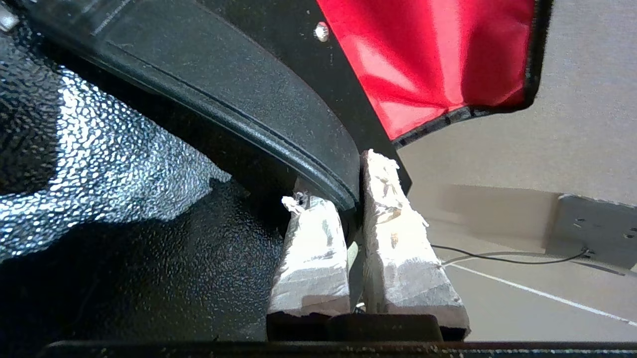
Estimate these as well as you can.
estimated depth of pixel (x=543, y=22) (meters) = 0.204
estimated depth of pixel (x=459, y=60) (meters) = 0.248
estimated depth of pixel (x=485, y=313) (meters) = 0.674
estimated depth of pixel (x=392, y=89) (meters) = 0.266
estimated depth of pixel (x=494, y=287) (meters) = 0.684
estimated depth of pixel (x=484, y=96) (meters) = 0.269
